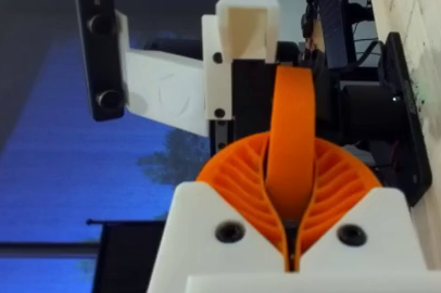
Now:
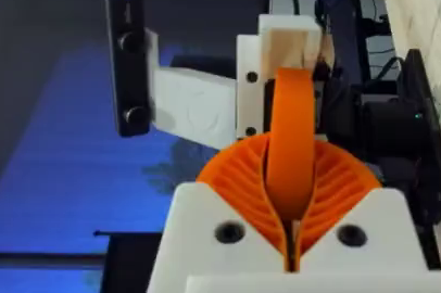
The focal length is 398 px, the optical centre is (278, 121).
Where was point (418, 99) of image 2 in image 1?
[397, 82]
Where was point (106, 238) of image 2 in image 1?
[100, 226]
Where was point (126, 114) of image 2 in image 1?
[98, 98]
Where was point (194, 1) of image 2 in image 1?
out of view
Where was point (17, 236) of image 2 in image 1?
[11, 226]
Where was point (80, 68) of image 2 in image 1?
[71, 58]
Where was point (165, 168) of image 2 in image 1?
[160, 158]
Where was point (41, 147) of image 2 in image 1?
[33, 137]
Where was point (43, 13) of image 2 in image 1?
[33, 2]
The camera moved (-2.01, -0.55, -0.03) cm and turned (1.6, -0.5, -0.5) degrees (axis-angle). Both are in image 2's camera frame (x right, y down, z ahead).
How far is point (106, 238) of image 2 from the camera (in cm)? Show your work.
Match in image 1: (100, 226)
Lens distortion: small
With the camera's turn undone = (100, 226) rotated by (-1.6, 0.5, 0.5) degrees = (102, 236)
Shift in x = 102 − 106 = -4 px, too small to triangulate
Estimated depth ≈ 200.9 cm
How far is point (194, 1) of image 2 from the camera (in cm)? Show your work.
Match in image 1: out of view, so can't triangulate
Estimated depth ≈ 274.1 cm
